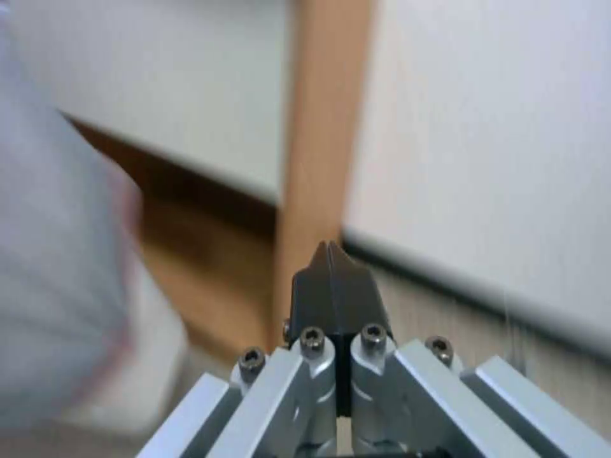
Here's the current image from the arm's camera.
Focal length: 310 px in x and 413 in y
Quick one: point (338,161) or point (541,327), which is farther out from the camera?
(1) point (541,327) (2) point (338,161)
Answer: 1
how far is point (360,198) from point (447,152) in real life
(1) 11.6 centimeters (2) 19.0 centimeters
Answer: 2
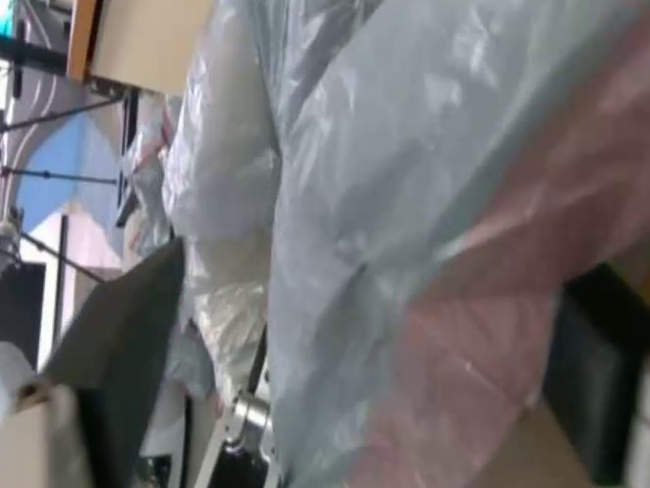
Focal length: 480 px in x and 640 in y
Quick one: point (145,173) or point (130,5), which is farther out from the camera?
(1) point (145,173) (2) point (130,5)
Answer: 1
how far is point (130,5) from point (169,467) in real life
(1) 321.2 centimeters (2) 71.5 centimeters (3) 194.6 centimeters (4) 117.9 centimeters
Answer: 4
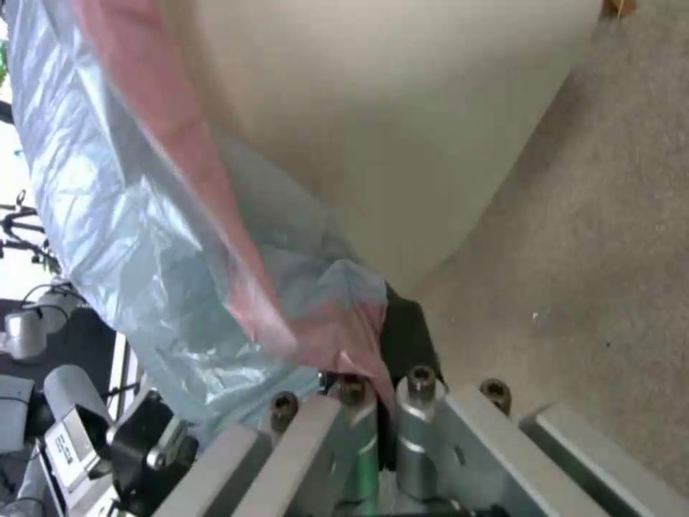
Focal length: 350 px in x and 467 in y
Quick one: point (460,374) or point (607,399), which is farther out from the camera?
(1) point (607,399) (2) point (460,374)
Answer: 2
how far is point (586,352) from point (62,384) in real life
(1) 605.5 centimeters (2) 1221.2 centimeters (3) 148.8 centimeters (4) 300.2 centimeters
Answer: 3
